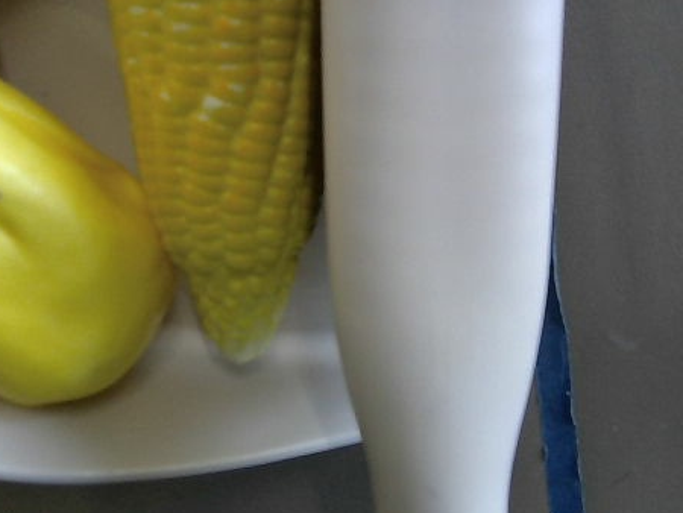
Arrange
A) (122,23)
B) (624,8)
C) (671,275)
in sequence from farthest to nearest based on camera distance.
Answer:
(671,275)
(624,8)
(122,23)

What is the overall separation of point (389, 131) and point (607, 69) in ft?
0.333

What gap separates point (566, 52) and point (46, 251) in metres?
0.130

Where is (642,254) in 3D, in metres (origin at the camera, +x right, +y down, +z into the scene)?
(0.082, -0.001, 0.189)

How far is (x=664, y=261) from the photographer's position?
18.9cm

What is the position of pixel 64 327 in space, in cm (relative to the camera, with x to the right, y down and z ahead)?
(-5.7, 1.4, 14.9)

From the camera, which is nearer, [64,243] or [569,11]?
[64,243]

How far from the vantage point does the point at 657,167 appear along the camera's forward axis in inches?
7.11

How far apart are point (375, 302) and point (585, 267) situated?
10.7 centimetres

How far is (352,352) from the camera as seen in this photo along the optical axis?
111mm

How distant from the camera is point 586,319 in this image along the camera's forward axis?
196 mm

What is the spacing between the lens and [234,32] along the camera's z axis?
0.114m

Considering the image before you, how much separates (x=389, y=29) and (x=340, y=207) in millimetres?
27

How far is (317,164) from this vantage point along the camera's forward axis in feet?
0.430

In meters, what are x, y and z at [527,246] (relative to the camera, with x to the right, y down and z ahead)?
(0.027, -0.001, 0.103)

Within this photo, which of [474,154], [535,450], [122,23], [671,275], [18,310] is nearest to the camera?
[474,154]

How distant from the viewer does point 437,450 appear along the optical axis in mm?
106

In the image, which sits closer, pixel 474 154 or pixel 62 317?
pixel 474 154

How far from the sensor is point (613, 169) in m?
0.182

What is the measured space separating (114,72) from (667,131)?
0.144m

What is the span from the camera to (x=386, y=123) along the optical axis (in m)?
0.098

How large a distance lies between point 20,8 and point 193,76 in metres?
0.087

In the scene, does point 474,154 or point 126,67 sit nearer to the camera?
point 474,154
